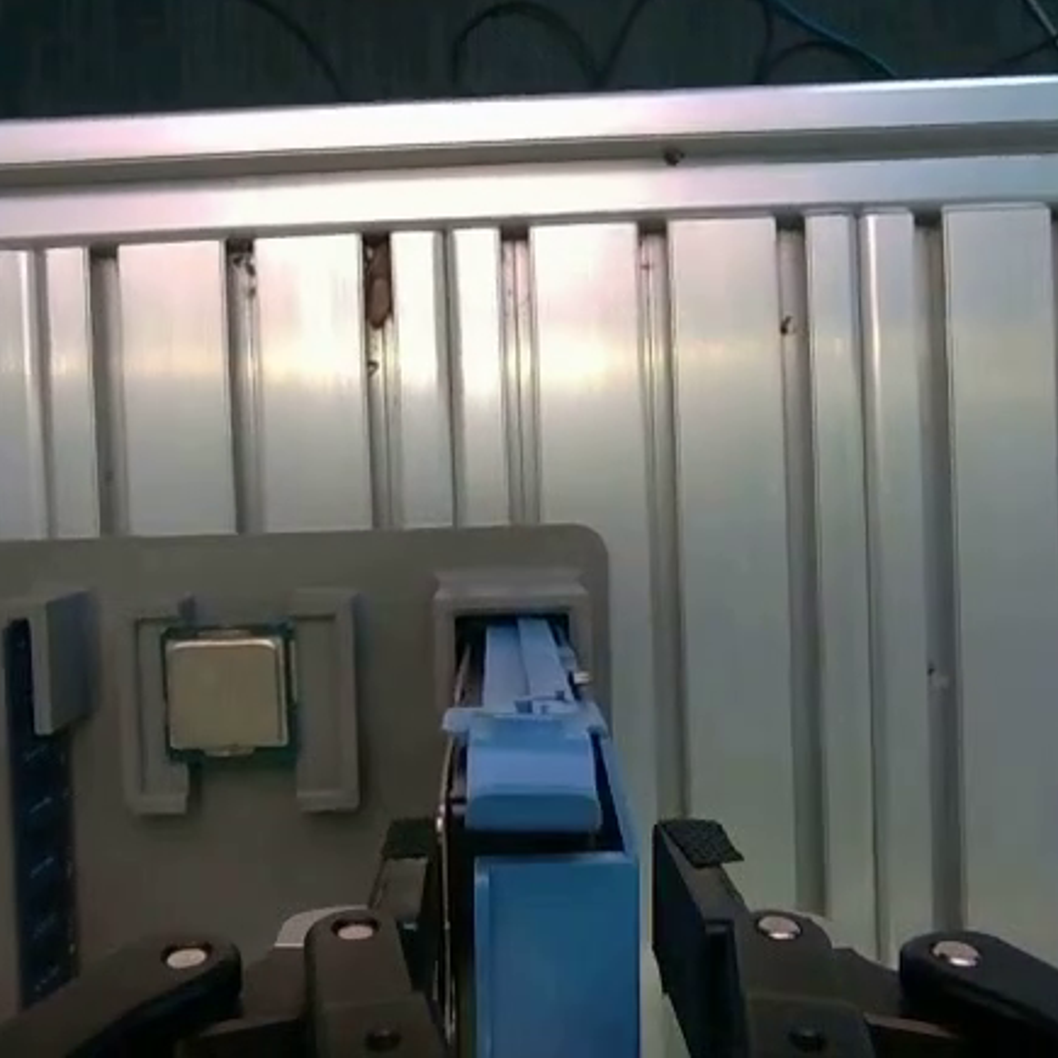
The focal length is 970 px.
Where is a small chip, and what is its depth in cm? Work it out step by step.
Position in the image: (224, 674)
Endpoints: (224, 633), (229, 755)
Apparent size = sqrt((229 - 224)**2 + (755 - 633)**2) = 122 px
Physical size ~ 3.3 cm
Distance from the camera = focal length * physical size / apparent size = 970 * 3.3 / 122 = 26.2 cm
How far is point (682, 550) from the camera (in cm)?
27.9
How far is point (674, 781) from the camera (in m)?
0.279
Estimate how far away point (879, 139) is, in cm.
27.7
